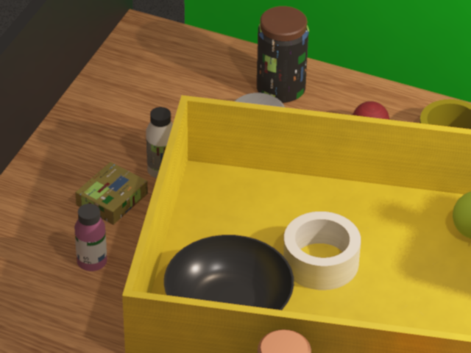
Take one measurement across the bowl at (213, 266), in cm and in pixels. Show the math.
True size ≈ 16.8 cm
Opposite edges: (170, 261), (293, 277)
Size in pixels = √((293 − 170)² + (277 − 261)²) = 124 px
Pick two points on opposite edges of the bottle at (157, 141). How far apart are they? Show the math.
True size ≈ 3.0 cm
Opposite edges: (146, 139), (167, 144)
Size in pixels = √((167 − 146)² + (144 − 139)²) = 22 px
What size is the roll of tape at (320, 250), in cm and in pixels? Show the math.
True size ≈ 10.2 cm
Opposite edges: (284, 249), (359, 252)
Size in pixels = √((359 − 284)² + (252 − 249)²) = 75 px
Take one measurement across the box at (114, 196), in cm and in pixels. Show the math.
True size ≈ 7.3 cm
Opposite edges: (96, 175), (128, 211)
Size in pixels = √((128 − 96)² + (211 − 175)²) = 48 px
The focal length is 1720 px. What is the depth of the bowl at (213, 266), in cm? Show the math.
Distance from the camera = focal length × true size ÷ size in pixels = 1720 × 16.8 ÷ 124 = 233.0 cm
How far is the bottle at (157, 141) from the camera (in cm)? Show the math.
Distance from the camera = focal length × true size ÷ size in pixels = 1720 × 3.0 ÷ 22 = 234.5 cm
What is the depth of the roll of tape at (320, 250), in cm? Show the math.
Distance from the camera = focal length × true size ÷ size in pixels = 1720 × 10.2 ÷ 75 = 233.9 cm
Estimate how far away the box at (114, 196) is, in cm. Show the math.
Distance from the camera = focal length × true size ÷ size in pixels = 1720 × 7.3 ÷ 48 = 261.6 cm
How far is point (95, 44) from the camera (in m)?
2.72
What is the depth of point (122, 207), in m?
2.45
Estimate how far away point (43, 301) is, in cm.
233.9
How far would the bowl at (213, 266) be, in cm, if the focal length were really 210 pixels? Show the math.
Distance from the camera = focal length × true size ÷ size in pixels = 210 × 16.8 ÷ 124 = 28.5 cm
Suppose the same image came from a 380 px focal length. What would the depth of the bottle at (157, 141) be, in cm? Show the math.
Distance from the camera = focal length × true size ÷ size in pixels = 380 × 3.0 ÷ 22 = 51.8 cm
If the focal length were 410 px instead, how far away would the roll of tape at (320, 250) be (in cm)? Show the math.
Distance from the camera = focal length × true size ÷ size in pixels = 410 × 10.2 ÷ 75 = 55.8 cm
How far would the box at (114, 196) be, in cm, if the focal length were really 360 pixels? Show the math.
Distance from the camera = focal length × true size ÷ size in pixels = 360 × 7.3 ÷ 48 = 54.8 cm
